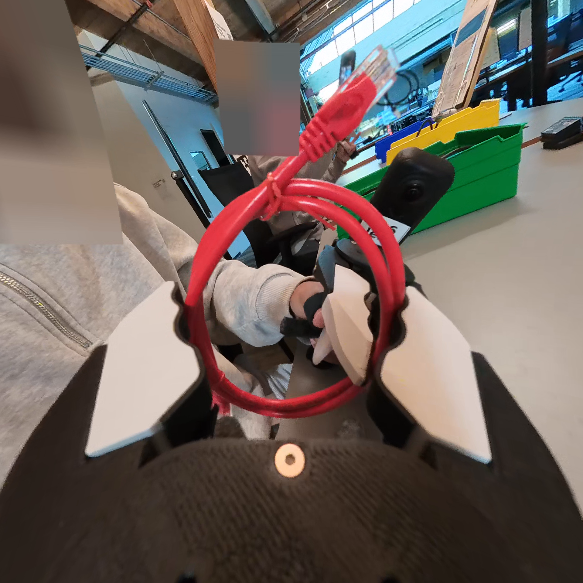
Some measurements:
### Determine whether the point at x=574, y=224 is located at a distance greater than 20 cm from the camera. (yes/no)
yes

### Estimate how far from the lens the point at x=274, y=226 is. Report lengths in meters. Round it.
1.17

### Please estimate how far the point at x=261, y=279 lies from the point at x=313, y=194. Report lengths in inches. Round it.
10

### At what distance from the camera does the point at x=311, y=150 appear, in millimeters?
101

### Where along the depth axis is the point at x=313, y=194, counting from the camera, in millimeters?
98

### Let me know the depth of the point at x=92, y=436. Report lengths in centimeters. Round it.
6

